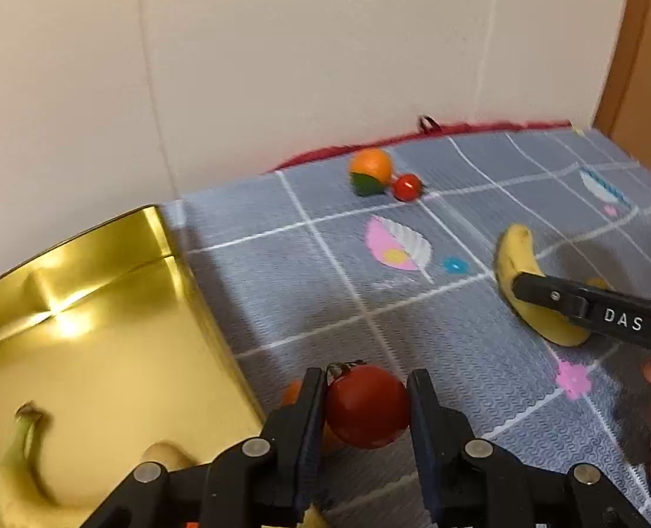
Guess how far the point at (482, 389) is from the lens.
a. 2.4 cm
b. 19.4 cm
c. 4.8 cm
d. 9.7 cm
b
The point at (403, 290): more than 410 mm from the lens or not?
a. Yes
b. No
b
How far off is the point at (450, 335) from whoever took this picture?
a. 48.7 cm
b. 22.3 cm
b
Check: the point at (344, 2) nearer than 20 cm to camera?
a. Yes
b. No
b
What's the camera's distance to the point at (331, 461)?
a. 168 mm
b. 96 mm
a
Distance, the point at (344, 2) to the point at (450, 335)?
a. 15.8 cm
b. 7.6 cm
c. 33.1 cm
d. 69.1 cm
c
